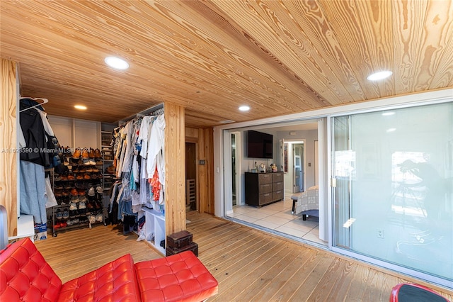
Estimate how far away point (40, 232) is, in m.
3.023
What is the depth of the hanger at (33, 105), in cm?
188.7
